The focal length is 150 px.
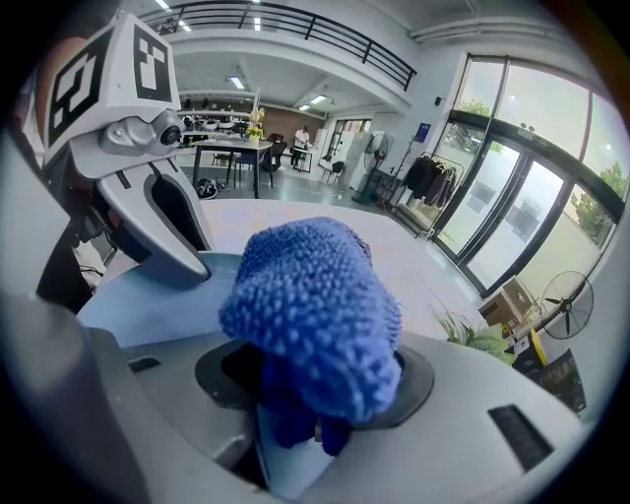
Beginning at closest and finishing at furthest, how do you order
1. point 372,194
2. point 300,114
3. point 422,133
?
point 422,133 < point 372,194 < point 300,114

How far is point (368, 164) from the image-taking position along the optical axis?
3388mm

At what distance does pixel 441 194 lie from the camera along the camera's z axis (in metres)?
2.072

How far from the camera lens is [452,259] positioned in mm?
2243

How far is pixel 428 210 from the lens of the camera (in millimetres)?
2630

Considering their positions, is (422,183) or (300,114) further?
(300,114)

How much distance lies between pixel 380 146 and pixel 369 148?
15.36 inches

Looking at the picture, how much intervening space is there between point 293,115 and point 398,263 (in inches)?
306.50

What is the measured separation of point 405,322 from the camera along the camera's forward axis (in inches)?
6.34

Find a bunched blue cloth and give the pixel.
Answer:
[313,306]

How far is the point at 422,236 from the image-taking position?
2568mm

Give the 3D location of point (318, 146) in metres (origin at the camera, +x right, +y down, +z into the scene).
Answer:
(0.165, -4.898, 6.306)

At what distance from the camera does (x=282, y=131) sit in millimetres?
5556

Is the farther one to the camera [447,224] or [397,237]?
[447,224]

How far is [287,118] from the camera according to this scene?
206.85 inches

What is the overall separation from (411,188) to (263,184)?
2.856m

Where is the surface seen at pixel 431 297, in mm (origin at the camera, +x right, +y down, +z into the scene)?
(201, 86, 211)

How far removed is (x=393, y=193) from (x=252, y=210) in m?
3.722
